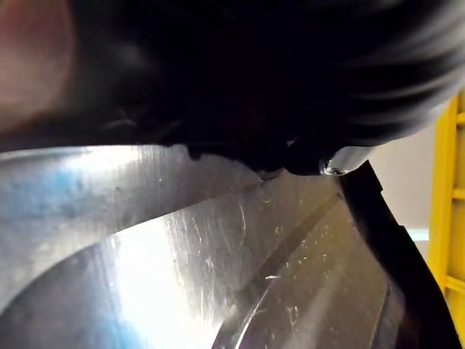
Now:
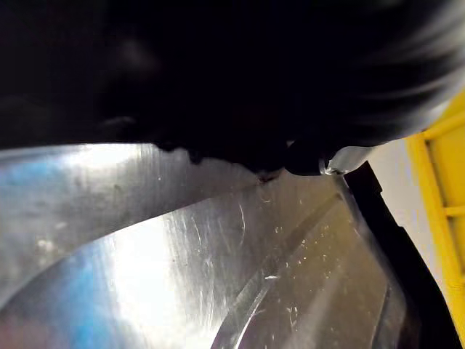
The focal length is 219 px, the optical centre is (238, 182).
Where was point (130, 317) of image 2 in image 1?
moved
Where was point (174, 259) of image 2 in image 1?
moved
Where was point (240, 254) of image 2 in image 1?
moved
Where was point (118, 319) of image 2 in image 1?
moved
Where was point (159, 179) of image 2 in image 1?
moved
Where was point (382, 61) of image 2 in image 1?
on the gripper
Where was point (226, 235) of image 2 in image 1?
moved
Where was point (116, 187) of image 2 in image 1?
moved
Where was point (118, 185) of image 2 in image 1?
moved
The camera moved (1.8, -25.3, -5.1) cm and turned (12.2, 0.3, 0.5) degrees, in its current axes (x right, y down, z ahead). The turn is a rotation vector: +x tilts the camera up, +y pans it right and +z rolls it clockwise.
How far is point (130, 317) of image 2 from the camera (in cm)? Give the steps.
Same point in image 1: it moved, so can't triangulate
Depth by eye ≈ 6.8 cm
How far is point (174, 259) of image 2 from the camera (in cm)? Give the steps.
Same point in image 1: it moved, so can't triangulate
Depth by eye ≈ 7.5 cm
